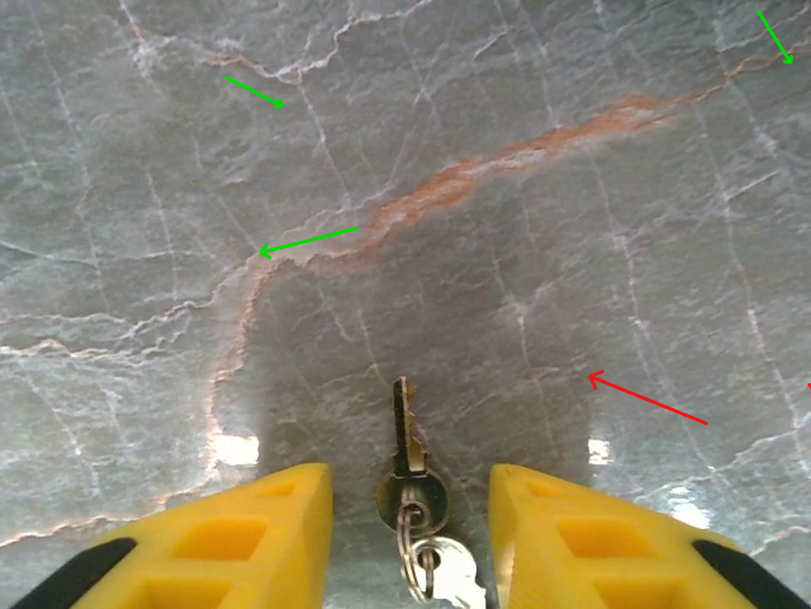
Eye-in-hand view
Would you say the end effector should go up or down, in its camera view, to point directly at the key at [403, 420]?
up

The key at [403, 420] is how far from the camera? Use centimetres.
about 9.2 cm

